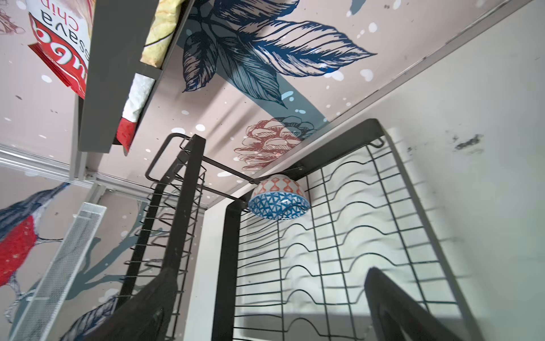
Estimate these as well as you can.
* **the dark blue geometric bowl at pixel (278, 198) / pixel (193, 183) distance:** 174 millimetres
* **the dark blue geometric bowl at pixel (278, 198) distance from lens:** 375 millimetres
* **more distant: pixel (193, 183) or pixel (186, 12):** pixel (193, 183)
